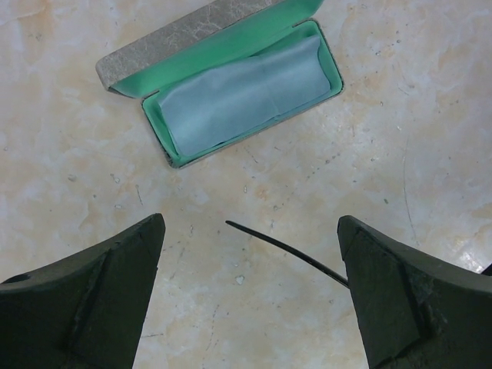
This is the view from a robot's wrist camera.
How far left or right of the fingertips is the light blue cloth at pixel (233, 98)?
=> Estimate: 1.6 cm left.
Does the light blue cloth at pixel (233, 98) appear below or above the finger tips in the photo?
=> The light blue cloth at pixel (233, 98) appears above the finger tips in the photo.
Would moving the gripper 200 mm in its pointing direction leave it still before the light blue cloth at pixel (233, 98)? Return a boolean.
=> False
